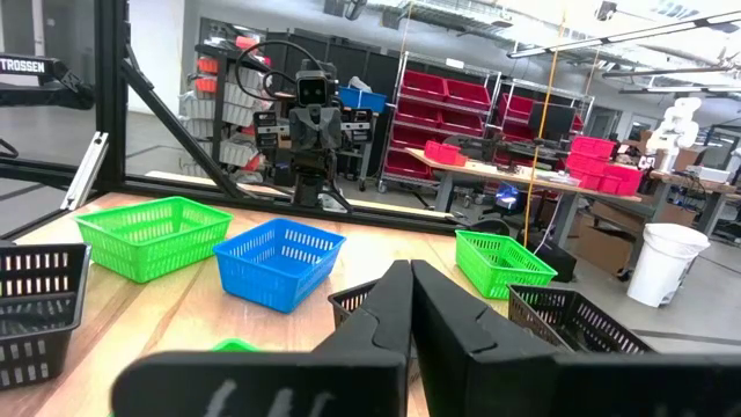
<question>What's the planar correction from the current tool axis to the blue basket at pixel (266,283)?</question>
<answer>Go 12.6 cm left and 16.0 cm down.</answer>
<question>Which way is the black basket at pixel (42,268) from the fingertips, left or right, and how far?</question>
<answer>Something like 33.2 cm left.</answer>
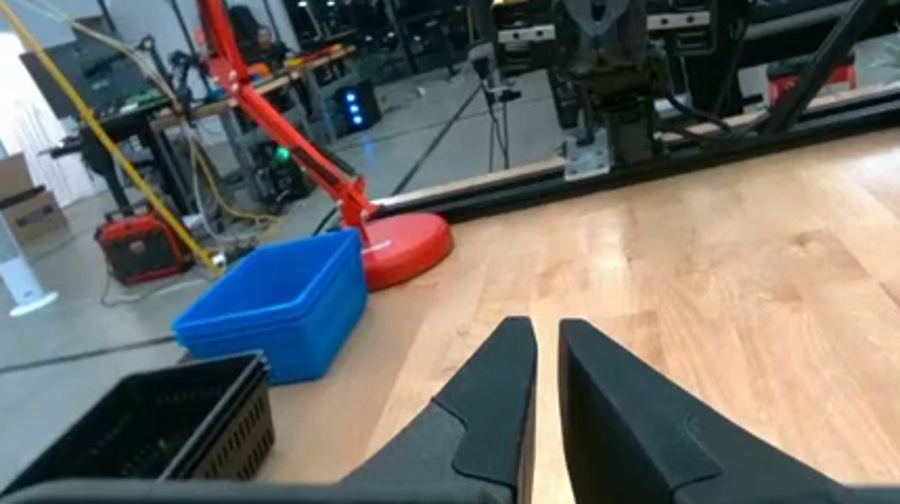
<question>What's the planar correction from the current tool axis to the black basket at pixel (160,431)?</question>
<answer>Go 23.1 cm left and 22.8 cm down.</answer>
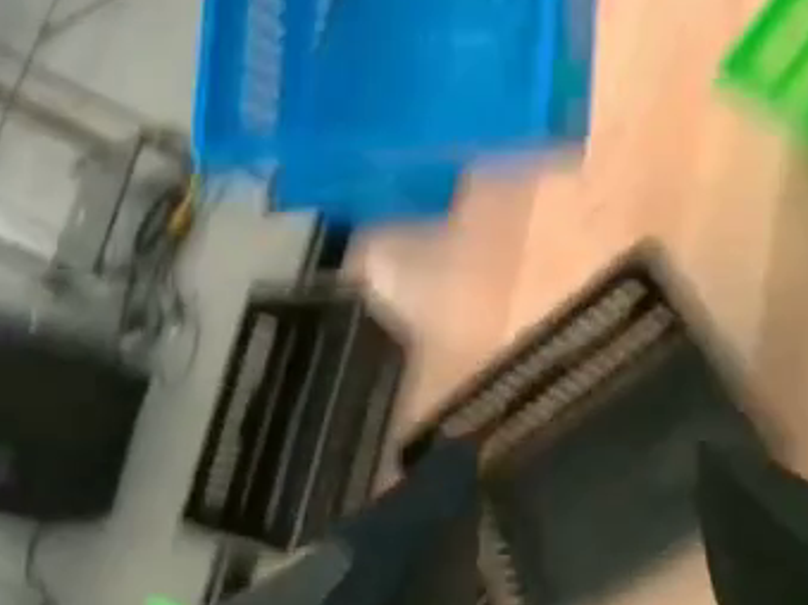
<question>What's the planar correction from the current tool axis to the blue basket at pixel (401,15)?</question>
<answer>Go 5.3 cm left and 7.1 cm up.</answer>
